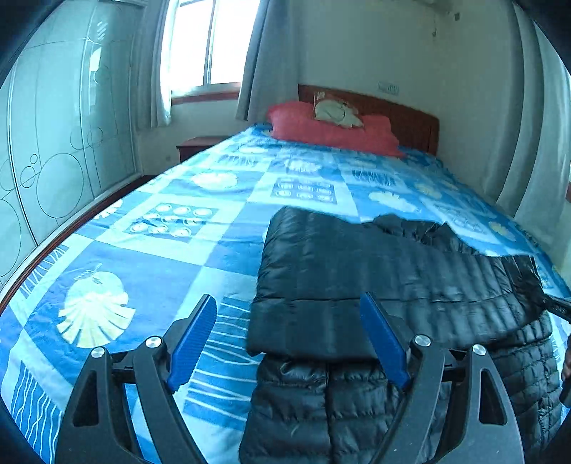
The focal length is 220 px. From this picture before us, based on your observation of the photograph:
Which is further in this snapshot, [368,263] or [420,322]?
[368,263]

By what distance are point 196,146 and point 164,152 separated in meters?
0.62

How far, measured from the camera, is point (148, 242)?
0.29 metres

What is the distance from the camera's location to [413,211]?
49.3 cm

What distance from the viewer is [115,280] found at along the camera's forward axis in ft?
0.72

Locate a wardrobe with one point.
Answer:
[53, 142]

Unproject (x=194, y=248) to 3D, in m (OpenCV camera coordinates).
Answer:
(-0.139, 0.011, 0.298)

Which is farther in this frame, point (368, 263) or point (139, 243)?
point (139, 243)

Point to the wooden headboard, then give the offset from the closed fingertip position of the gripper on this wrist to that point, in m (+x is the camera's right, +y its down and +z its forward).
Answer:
[410, 122], offset (0.934, -0.956, 1.188)

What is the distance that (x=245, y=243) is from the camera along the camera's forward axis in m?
0.32

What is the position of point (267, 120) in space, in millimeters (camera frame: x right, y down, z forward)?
(-163, -877, 1403)

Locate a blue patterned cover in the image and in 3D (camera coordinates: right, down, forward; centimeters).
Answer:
(143, 250), at (-22.4, 1.4, 27.8)

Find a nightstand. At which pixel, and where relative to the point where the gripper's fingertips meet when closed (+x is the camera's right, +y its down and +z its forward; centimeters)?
[193, 146], offset (-68.6, -70.8, 121.7)

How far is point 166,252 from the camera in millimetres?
281

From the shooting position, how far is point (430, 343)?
0.06m

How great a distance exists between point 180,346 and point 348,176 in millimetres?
682

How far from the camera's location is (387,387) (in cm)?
14.4

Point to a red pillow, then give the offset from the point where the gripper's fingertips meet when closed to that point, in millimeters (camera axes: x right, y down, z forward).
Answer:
[332,132], offset (238, -648, 975)

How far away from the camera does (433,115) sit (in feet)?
4.18

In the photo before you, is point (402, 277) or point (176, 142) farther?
point (176, 142)

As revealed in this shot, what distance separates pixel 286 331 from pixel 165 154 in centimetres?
210.2

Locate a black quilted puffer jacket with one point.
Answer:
(356,278)

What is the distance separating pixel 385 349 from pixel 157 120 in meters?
2.07
